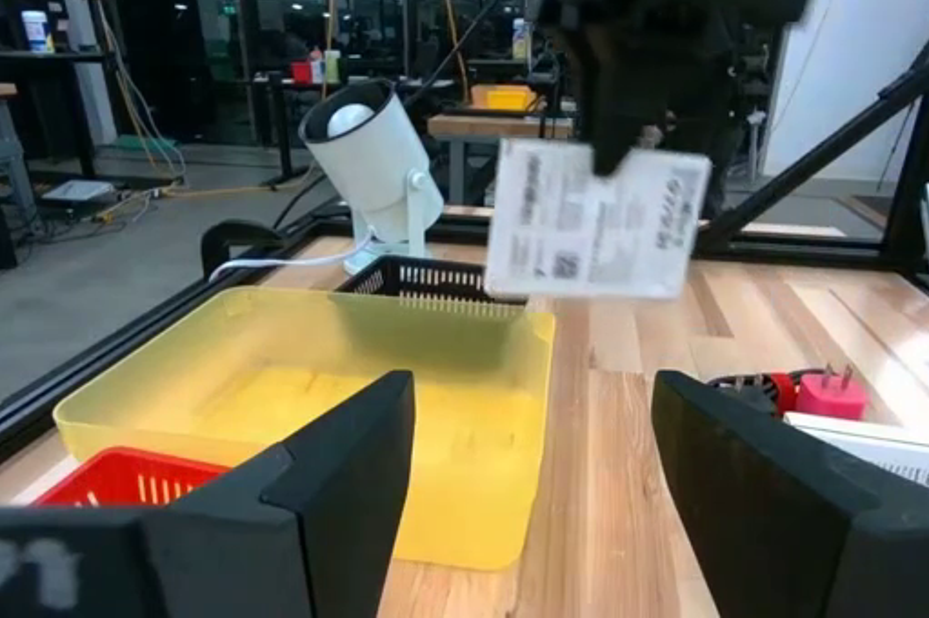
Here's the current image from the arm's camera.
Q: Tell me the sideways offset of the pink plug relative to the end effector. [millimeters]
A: right 215 millimeters
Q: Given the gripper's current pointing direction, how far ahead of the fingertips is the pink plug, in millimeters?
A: around 239 millimeters
